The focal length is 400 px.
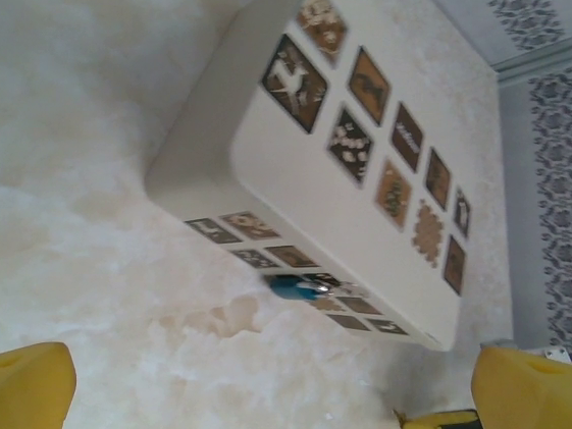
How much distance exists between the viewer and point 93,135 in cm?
21.1

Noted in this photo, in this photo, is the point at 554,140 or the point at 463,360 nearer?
the point at 463,360

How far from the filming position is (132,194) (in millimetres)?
224

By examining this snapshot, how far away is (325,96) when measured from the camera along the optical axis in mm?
221

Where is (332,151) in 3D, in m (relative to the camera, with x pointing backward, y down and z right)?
(-0.221, -0.034, 0.025)

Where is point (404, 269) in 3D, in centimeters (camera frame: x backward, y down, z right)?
(-26.4, 3.6, 7.7)

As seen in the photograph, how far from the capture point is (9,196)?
180 mm

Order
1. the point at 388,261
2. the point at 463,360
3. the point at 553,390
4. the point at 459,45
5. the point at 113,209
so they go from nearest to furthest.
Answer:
the point at 553,390, the point at 113,209, the point at 388,261, the point at 463,360, the point at 459,45

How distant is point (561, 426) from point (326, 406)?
280 millimetres

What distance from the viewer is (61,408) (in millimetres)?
88

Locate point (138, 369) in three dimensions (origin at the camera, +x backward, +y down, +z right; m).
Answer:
(-0.215, 0.085, -0.081)

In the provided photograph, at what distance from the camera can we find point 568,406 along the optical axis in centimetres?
6.7

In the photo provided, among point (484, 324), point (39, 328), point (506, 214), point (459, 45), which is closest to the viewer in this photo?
point (39, 328)

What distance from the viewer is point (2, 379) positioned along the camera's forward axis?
7.0cm

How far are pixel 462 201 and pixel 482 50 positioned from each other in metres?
0.543

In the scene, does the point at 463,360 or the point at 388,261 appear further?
the point at 463,360

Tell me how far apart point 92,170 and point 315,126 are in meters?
0.121

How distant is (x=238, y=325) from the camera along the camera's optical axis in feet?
0.876

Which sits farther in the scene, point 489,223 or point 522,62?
point 522,62

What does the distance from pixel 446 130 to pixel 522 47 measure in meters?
0.564

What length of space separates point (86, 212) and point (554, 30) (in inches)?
32.05

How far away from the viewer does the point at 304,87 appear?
209 millimetres

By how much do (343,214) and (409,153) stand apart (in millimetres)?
93
